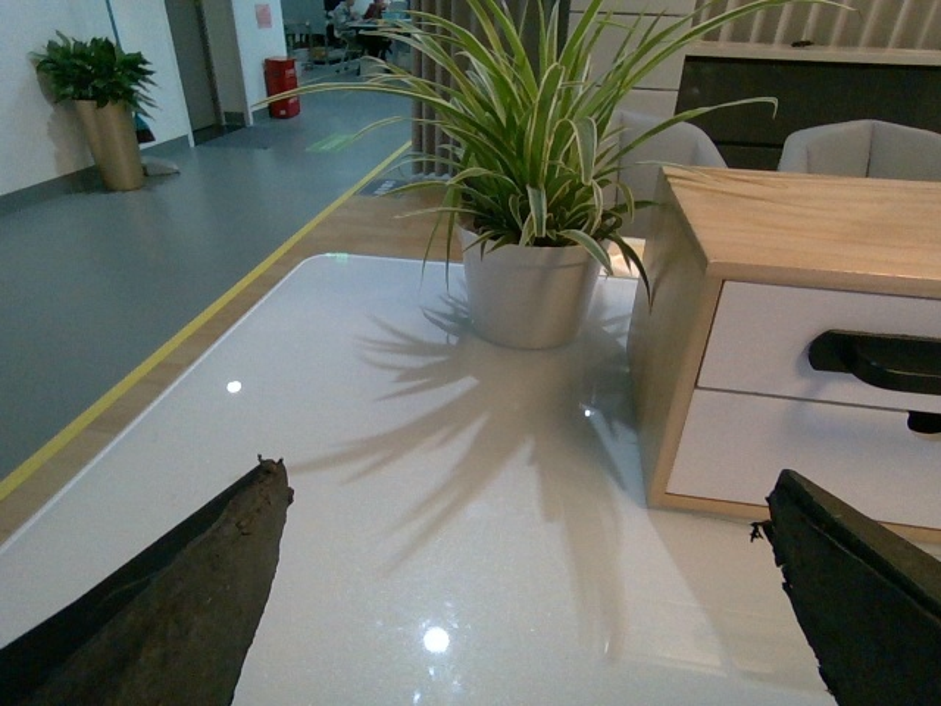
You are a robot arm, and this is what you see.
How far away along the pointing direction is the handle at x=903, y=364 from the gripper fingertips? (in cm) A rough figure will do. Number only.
22
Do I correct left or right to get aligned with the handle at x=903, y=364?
right
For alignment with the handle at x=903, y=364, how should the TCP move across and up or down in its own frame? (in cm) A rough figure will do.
25 right, then 10 down
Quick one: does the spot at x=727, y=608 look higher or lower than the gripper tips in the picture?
lower
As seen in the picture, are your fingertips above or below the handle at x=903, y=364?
below
